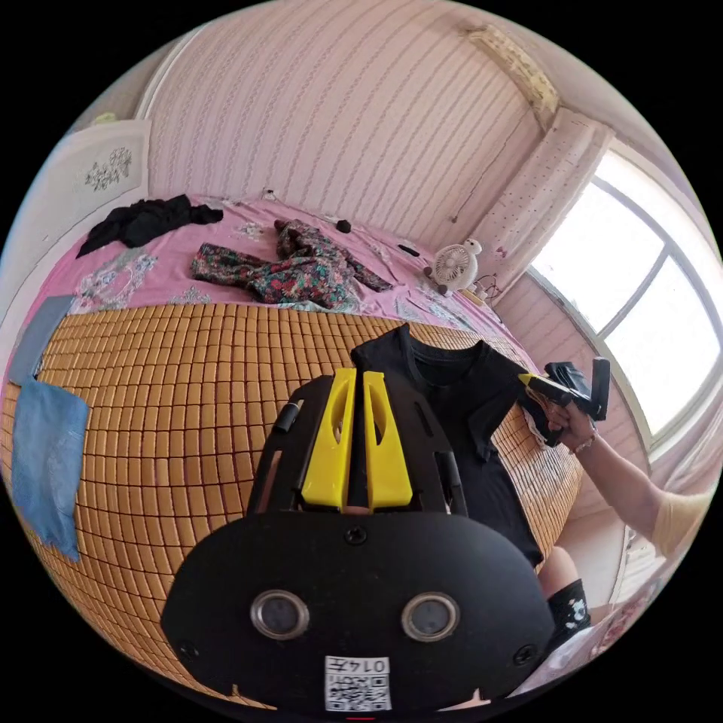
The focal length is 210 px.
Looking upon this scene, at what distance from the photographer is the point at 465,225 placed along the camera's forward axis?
5.427 feet

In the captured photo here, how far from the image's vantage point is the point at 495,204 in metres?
1.450

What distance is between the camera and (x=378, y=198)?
128.8cm

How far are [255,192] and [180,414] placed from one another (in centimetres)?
145.5

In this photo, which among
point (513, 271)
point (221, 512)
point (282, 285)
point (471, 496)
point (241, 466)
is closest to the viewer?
point (221, 512)

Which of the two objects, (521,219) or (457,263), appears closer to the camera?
(457,263)

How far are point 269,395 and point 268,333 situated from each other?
0.508 feet

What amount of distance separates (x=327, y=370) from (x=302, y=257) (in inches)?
12.49

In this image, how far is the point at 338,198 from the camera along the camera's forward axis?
121.1cm

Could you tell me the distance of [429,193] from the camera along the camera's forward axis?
52.46 inches

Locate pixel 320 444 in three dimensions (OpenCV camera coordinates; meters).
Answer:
(-0.017, 0.030, 0.076)

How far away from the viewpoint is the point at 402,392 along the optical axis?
0.337ft

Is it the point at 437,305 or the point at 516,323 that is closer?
the point at 437,305

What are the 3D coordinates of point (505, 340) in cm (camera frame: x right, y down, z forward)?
(80.4, -15.4, 105.4)

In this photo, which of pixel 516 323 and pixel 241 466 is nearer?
pixel 241 466

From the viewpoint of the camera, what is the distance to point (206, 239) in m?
0.538

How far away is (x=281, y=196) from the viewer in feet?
3.505

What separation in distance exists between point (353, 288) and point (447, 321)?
0.419 meters

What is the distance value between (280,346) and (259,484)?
0.383 metres

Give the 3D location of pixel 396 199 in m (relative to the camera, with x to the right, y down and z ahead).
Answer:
(0.239, -1.291, 1.329)

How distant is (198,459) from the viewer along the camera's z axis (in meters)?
0.220

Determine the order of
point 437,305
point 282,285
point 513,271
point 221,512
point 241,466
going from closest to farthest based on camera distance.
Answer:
point 221,512
point 241,466
point 282,285
point 437,305
point 513,271

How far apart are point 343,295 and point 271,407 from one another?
38.7cm
